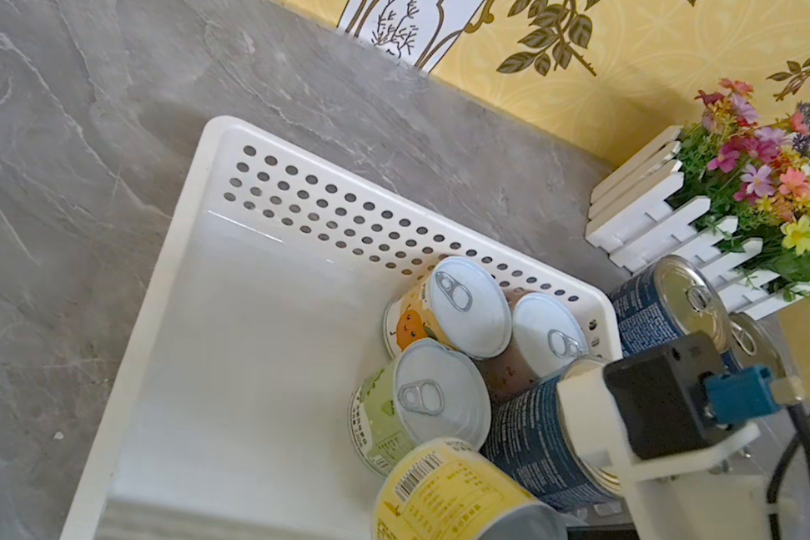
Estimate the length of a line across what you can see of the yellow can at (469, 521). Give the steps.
Physical span ≈ 9.2 cm
Opposite edges: (375, 515), (566, 529)
Span in pixels = √((566 − 375)² + (529 − 515)²) = 192 px
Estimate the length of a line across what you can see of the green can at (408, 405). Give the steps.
Physical span ≈ 9.3 cm
Opposite edges: (351, 422), (484, 384)
Span in pixels = √((484 − 351)² + (422 − 384)²) = 138 px
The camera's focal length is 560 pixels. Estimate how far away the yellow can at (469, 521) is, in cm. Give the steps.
Depth = focal length × physical span / span in pixels = 560 × 9.2 / 192 = 26.8 cm
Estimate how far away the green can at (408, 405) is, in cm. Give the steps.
Depth = focal length × physical span / span in pixels = 560 × 9.3 / 138 = 37.7 cm
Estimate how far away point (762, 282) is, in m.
0.587
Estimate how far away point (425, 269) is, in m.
0.441
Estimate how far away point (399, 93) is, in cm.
59.5
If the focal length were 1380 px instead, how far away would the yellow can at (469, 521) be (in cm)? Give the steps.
Depth = focal length × physical span / span in pixels = 1380 × 9.2 / 192 = 66.1 cm
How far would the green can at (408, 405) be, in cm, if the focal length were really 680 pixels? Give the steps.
Depth = focal length × physical span / span in pixels = 680 × 9.3 / 138 = 45.8 cm
